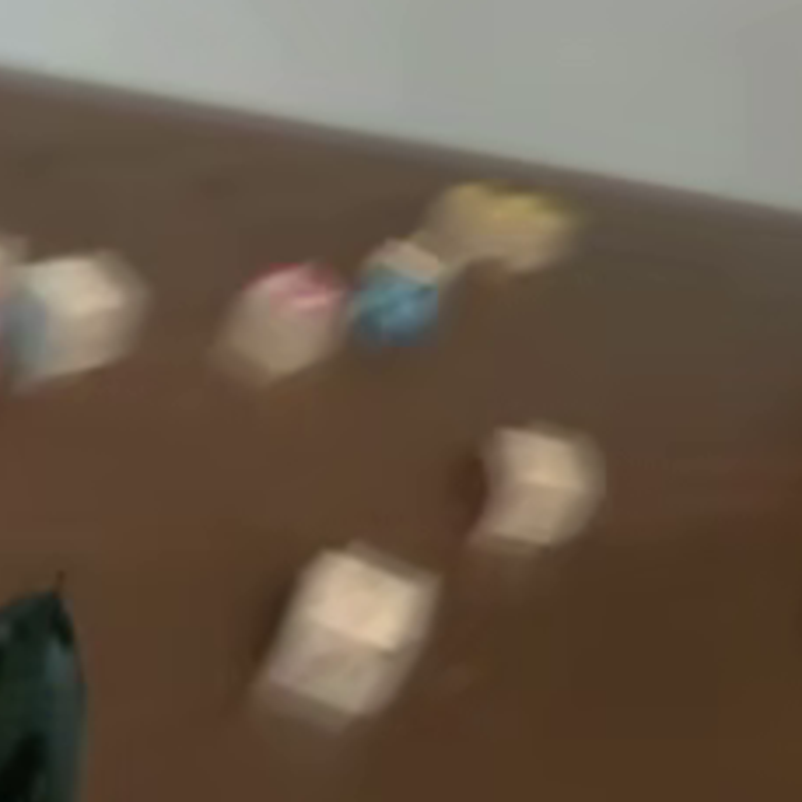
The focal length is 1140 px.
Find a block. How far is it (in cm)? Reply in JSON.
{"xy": [78, 299], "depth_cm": 40.9}
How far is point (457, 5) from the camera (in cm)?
70.3
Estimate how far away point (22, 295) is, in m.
0.408
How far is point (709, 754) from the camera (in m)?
0.398
